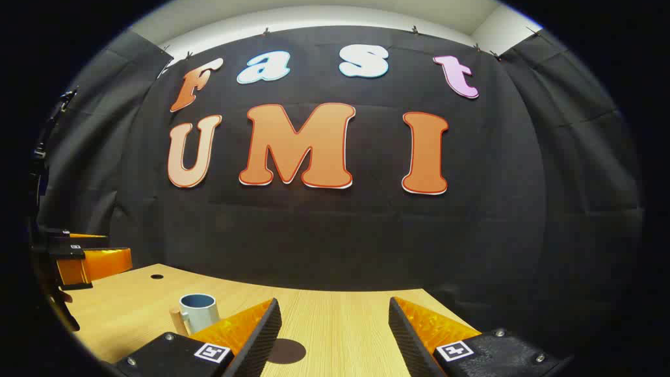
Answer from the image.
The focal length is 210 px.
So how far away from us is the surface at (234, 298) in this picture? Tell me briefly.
Maybe 43.0 centimetres.
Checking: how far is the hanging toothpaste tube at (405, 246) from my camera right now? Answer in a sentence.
No hanging toothpaste tube in view, so I can't say.
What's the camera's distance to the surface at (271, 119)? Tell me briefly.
Depth: 62.2 centimetres.
